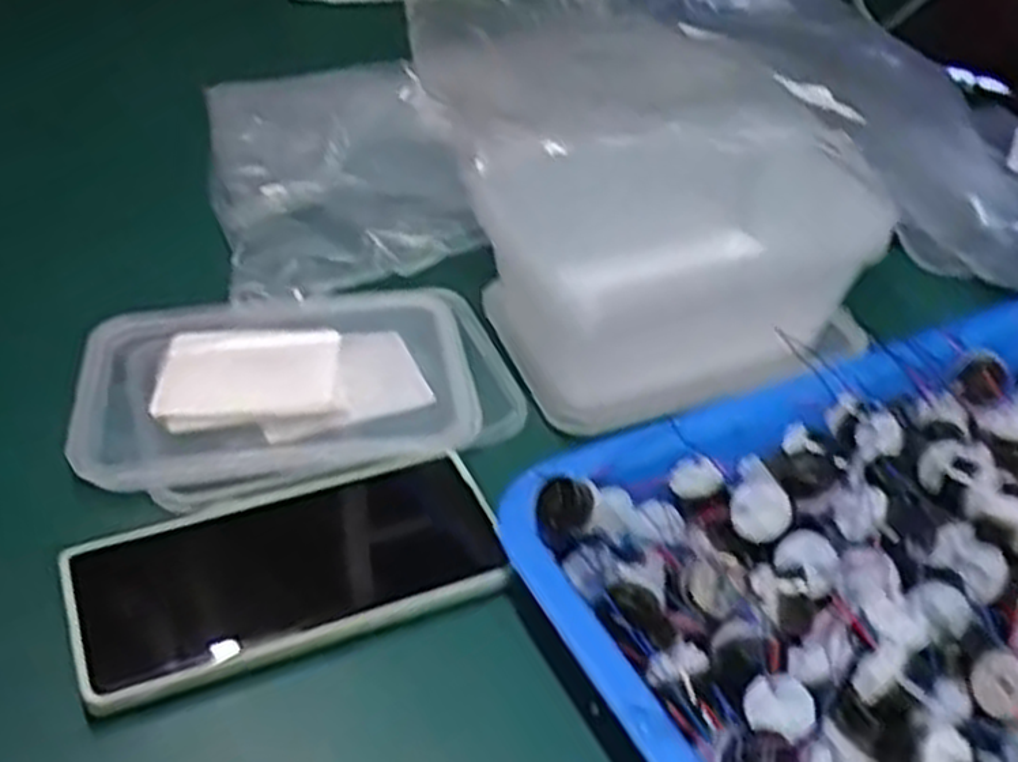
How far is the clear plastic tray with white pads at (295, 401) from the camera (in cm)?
49.8
